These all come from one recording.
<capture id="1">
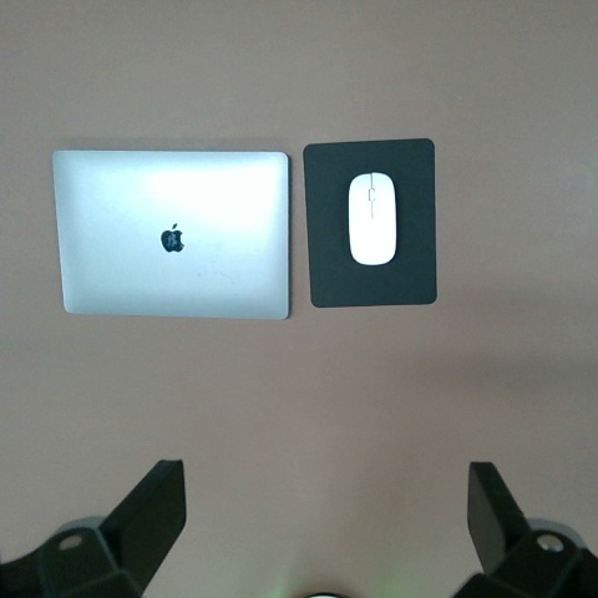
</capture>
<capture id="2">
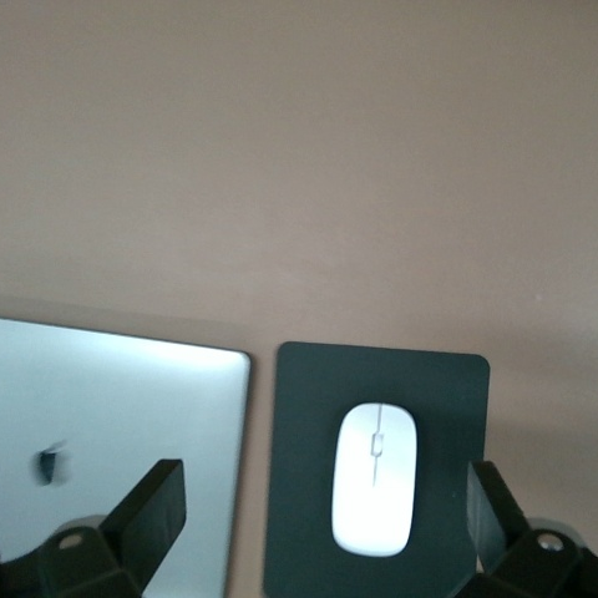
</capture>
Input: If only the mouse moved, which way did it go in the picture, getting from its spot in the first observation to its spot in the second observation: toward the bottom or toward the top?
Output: Toward the bottom
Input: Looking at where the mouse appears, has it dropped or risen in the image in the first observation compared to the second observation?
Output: Risen
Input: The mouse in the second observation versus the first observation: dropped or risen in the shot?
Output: Dropped
